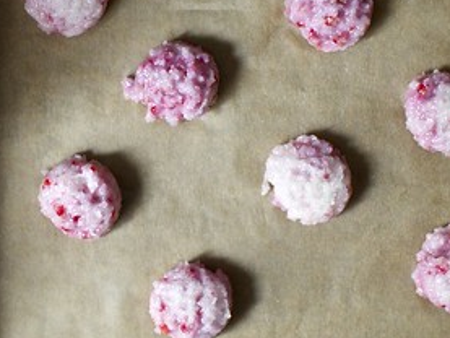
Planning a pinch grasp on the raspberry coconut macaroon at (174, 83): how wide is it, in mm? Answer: 43mm.
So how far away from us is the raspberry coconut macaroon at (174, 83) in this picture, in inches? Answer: 31.2in.
